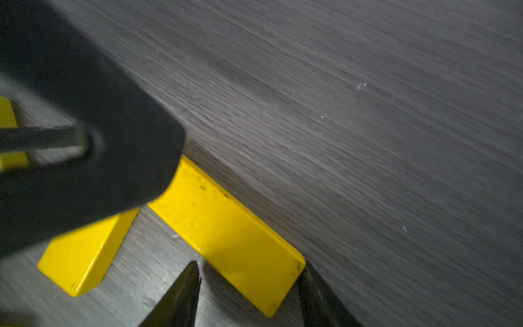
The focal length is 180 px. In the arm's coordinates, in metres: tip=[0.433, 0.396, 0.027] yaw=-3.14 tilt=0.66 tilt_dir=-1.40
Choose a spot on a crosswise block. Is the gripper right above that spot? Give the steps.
Crosswise block: pixel (235, 235)
Spot straight below the gripper: (254, 269)
Offset right in the picture ≈ -0.008 m
Offset up in the picture ≈ 0.017 m
Picture right, in the arm's axes = (cos(yaw), sin(yaw)) = (cos(-3.14), sin(-3.14)) = (-1.000, -0.002)
Picture up, in the arm's axes = (-sin(yaw), cos(yaw)) = (0.002, -1.000)
Move = offset right · picture right + offset up · picture up = -0.008 · (-1.000, -0.002) + 0.017 · (0.002, -1.000) = (0.008, -0.017) m
Goal = tip + move = (0.433, 0.396) + (0.008, -0.017) = (0.441, 0.379) m
Length of the move = √(0.008² + (-0.017)²) = 0.019 m
Lined up (within 0.02 m)? 0.019 < 0.02, so yes
